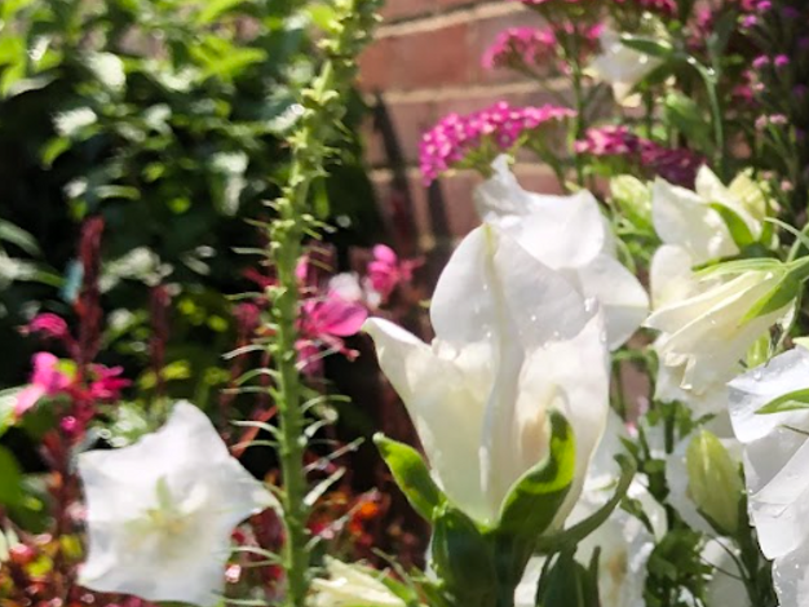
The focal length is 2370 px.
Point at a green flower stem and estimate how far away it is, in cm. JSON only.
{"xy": [300, 226], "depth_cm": 64.5}
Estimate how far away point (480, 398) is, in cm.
40.8
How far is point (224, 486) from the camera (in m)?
0.669
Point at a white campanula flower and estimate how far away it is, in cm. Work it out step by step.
Position in the image: (500, 372)
Edge pixels: (487, 523), (509, 235)
Span in the image = √((509 − 487)² + (523 − 235)²) = 289 px
Real span ≈ 5.0 cm
Distance = focal length × real span / span in the image = 2370 × 5.0 / 289 = 41.0 cm
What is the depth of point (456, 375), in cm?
40.9
